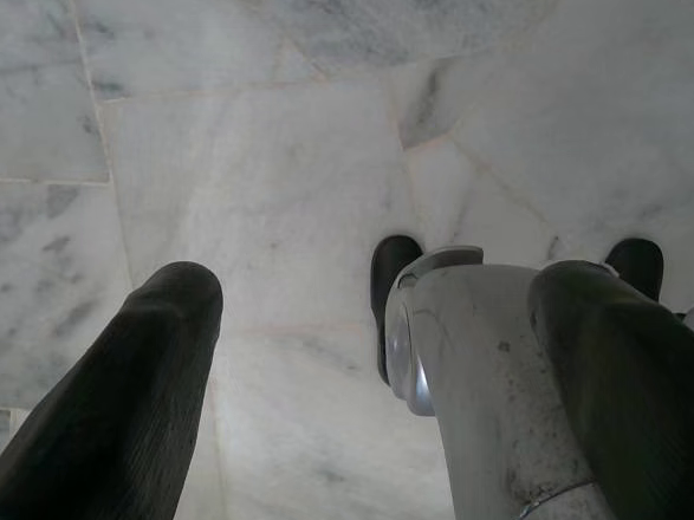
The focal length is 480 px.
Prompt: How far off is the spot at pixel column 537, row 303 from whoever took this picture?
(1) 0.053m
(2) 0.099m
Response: (2)

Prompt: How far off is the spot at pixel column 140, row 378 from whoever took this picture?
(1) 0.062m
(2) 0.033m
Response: (1)

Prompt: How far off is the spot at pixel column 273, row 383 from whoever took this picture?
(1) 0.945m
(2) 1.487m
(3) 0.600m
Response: (3)

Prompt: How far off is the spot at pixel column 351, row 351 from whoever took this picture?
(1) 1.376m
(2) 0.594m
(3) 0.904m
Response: (2)

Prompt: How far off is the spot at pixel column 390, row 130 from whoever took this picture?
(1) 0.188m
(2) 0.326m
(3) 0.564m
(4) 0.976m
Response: (3)

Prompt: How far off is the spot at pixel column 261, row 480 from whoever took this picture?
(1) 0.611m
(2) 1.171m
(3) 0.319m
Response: (1)

